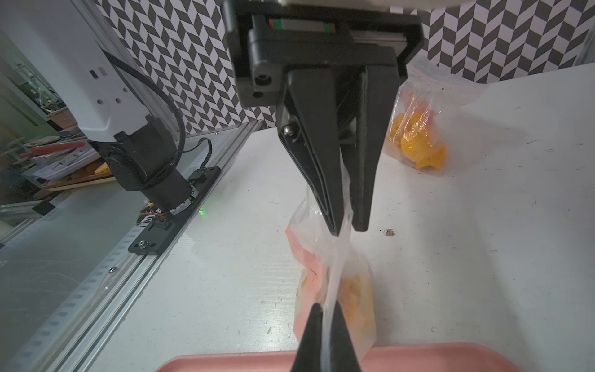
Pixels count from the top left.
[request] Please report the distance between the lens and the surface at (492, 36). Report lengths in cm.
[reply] 40.8 centimeters
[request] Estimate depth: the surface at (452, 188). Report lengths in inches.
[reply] 10.5 inches
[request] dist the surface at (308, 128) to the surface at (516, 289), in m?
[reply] 0.218 meters
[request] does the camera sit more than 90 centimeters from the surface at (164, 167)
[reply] no
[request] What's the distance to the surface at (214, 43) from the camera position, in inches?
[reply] 20.7 inches
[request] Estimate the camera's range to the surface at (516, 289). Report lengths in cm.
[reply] 17.6 centimeters
